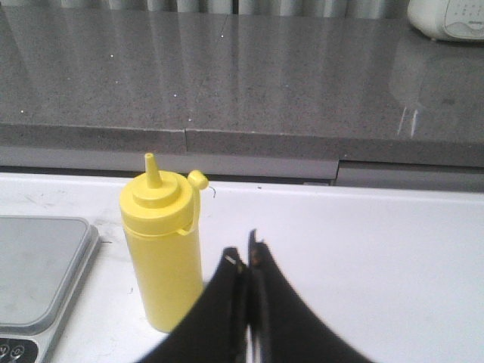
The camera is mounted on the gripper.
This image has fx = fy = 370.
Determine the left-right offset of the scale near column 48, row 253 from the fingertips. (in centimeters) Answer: 21.5 left
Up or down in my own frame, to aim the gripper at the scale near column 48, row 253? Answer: down
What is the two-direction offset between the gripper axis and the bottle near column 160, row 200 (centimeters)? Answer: 6.5 left; 4.9 down
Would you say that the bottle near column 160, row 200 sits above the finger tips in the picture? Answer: yes
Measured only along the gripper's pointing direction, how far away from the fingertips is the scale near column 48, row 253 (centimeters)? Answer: 25.5
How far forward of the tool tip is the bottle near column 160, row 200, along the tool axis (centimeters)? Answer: 16.1
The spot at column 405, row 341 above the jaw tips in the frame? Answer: no
